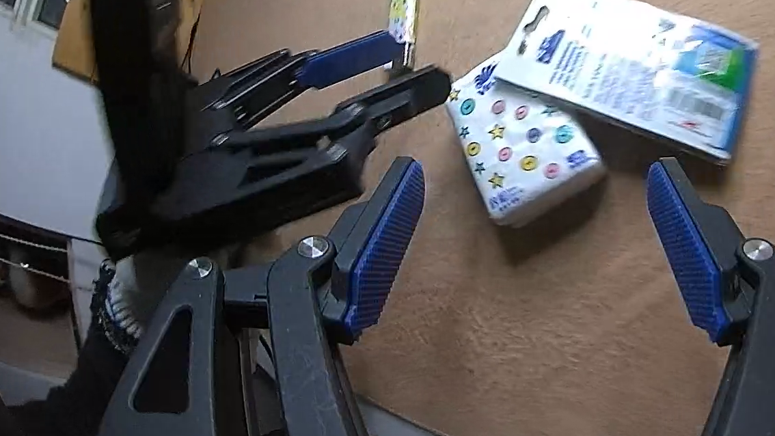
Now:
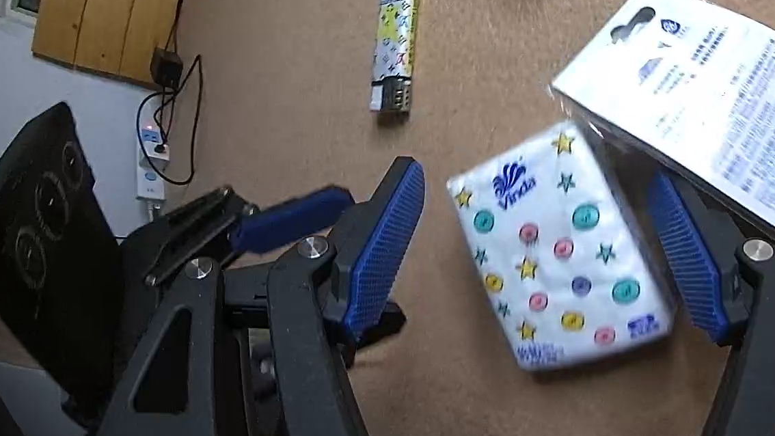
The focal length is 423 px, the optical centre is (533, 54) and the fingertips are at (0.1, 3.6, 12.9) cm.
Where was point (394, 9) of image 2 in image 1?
out of view
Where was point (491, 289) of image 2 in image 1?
[471, 154]
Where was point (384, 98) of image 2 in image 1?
[395, 59]
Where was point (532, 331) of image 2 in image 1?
[500, 179]
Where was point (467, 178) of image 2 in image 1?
[456, 83]
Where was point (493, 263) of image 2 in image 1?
[472, 135]
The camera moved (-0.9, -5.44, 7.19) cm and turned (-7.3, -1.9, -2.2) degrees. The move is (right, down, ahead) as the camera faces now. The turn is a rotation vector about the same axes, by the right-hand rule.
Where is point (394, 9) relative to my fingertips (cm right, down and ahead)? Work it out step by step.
Same point in image 1: out of view, so can't triangulate
Depth by eye ≈ 19.7 cm
Right of the camera ≈ -6.8 cm
Down from the camera ≈ -2.2 cm
From the fingertips = (right, down, depth) − fingertips = (-6.8, -2.2, 19.7) − (0.1, 3.6, 12.9) = (-6.9, -5.8, 6.8) cm
Would closing now pinch that exact spot? no
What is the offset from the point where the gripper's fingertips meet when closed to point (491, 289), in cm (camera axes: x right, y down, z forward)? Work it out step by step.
Same point in image 1: (471, 154)
Lens distortion: too large to triangulate
Depth by eye ≈ 11.9 cm
Right of the camera ≈ -1.3 cm
Down from the camera ≈ 7.5 cm
From the fingertips = (right, down, depth) − fingertips = (-1.3, 7.5, 11.9) − (0.1, 3.6, 12.9) = (-1.4, 3.9, -1.0) cm
Would closing now pinch that exact spot? no
